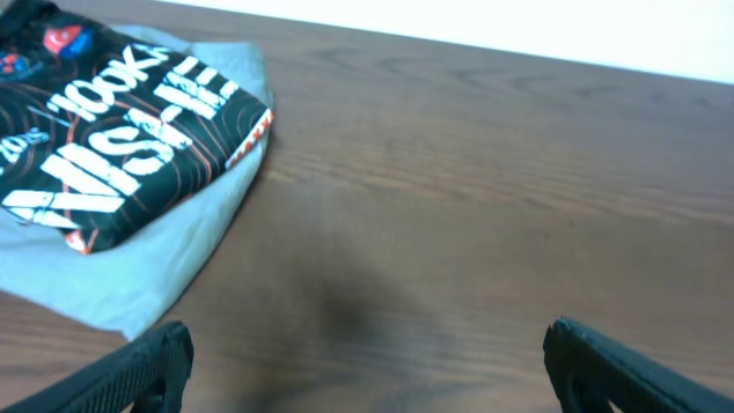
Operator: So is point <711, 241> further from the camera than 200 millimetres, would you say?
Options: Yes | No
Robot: Yes
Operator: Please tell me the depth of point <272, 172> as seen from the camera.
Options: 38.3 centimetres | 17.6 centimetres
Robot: 38.3 centimetres
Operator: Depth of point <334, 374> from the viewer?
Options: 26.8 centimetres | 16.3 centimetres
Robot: 26.8 centimetres
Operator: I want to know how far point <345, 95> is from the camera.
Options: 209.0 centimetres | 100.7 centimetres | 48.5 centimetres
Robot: 48.5 centimetres
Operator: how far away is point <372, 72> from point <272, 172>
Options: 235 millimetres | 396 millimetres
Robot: 235 millimetres
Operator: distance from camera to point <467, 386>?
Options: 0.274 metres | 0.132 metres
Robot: 0.274 metres
